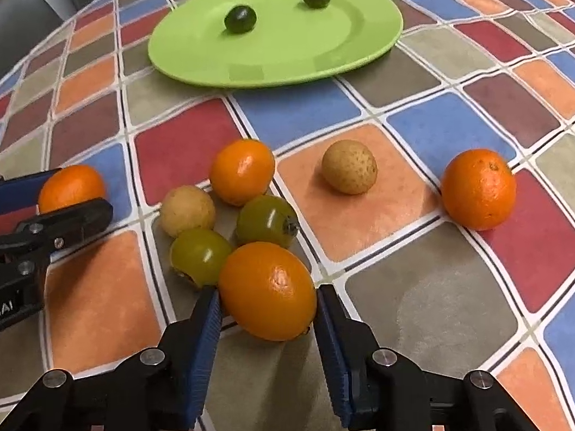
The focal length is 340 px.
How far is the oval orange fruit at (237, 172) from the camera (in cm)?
16.5
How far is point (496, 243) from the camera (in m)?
0.141
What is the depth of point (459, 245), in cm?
14.5
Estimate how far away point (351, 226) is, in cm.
15.9
